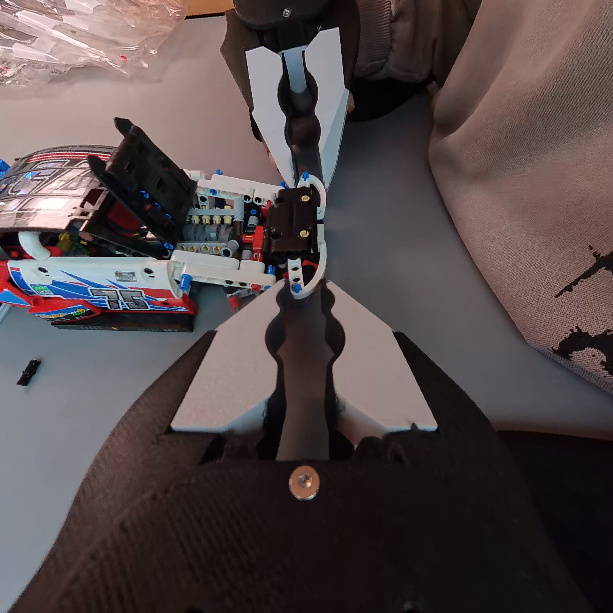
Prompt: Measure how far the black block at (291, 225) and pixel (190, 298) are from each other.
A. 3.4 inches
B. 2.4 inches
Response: A

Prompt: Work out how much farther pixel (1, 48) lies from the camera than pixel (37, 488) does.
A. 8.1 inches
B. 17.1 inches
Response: A

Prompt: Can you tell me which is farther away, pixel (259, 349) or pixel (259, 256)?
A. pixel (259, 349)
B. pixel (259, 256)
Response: B

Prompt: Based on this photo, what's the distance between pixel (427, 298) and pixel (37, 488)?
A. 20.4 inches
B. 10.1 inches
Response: B

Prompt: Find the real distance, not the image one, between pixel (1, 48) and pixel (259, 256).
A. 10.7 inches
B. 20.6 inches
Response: B

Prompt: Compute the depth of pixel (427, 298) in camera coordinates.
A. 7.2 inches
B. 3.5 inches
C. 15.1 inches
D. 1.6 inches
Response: A

